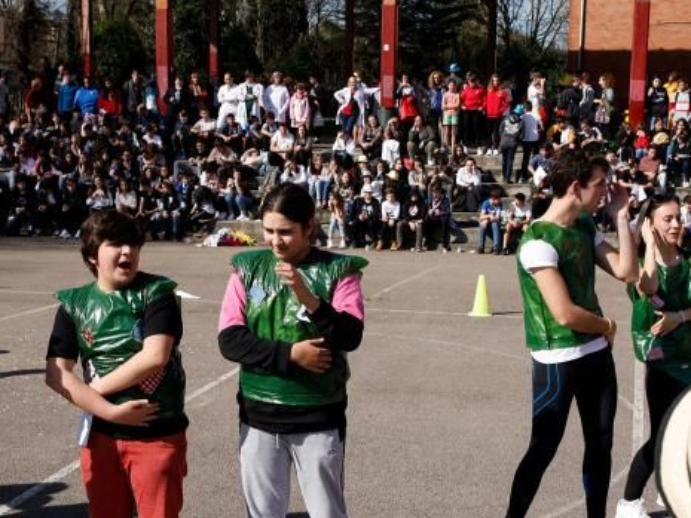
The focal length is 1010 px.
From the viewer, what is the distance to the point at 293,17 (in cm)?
5209

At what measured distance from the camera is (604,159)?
5000 millimetres

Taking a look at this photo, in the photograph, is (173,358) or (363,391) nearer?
(173,358)

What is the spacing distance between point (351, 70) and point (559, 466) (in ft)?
78.5

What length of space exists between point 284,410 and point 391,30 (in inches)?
772

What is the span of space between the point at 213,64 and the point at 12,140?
7.54 m

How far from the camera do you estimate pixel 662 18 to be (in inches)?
1499

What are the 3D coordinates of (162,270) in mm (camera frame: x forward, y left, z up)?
(16957, 3056, -209)

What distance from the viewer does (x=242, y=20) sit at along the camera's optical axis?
53048mm

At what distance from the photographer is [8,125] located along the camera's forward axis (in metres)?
26.3

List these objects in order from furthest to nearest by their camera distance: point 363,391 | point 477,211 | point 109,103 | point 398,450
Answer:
1. point 109,103
2. point 477,211
3. point 363,391
4. point 398,450

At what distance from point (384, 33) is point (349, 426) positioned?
16.6m

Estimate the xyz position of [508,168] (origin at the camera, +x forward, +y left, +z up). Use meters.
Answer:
(22.91, -3.68, 2.02)

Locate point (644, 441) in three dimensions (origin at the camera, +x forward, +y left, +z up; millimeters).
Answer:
(7016, -2095, -1283)

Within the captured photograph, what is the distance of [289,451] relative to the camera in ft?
14.0

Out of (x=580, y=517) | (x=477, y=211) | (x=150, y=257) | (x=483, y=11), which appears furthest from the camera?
(x=483, y=11)

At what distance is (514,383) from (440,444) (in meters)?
2.12

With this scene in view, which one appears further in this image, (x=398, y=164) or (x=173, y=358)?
(x=398, y=164)

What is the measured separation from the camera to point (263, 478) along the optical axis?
4.21 m

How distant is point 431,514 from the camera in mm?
5845

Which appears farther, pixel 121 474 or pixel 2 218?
pixel 2 218

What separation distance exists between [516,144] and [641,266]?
1784 cm

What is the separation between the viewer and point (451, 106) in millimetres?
24111
